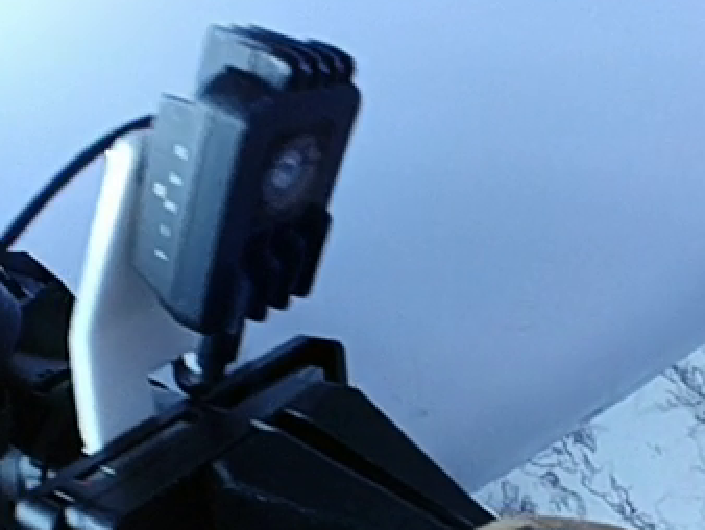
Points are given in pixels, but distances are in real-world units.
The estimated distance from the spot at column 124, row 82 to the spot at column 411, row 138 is 254 millimetres.
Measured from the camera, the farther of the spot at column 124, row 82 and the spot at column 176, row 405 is the spot at column 124, row 82.
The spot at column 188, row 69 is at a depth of 583 millimetres.
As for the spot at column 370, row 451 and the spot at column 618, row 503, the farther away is the spot at column 618, row 503.
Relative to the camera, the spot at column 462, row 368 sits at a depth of 714 millimetres.
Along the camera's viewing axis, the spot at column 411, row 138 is 628 millimetres out.
